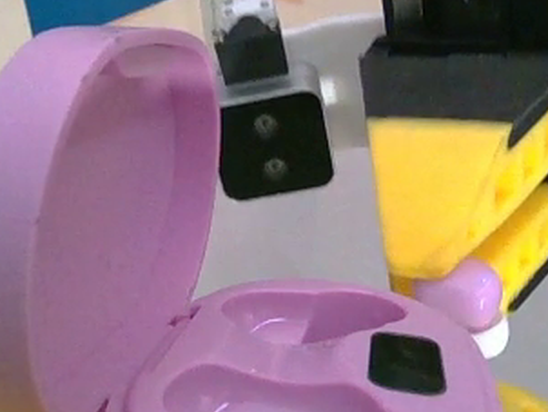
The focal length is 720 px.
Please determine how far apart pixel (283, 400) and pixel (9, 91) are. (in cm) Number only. 4.1
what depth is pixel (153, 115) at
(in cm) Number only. 9.2
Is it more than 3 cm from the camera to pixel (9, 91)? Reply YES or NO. YES
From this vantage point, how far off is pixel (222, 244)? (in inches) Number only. 24.8
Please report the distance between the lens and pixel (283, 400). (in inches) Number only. 3.0
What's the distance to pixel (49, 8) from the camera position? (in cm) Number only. 71.7
